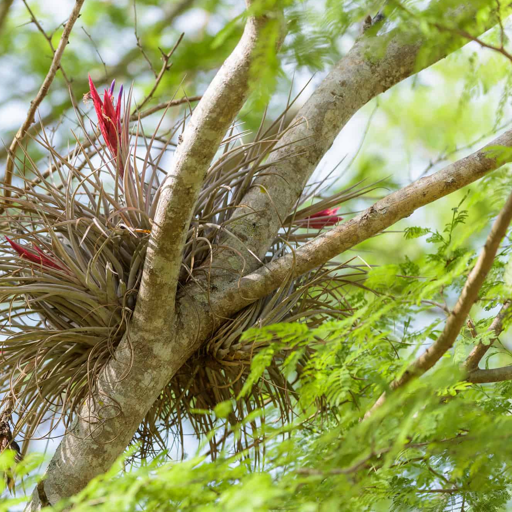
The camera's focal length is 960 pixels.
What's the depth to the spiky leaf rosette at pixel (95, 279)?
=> 0.930 m
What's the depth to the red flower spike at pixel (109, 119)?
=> 0.968 m
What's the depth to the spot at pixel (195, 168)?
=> 0.822 m
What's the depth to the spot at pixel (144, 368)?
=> 0.889 m
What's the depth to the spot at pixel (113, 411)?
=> 0.891 m
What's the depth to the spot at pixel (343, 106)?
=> 0.998 m
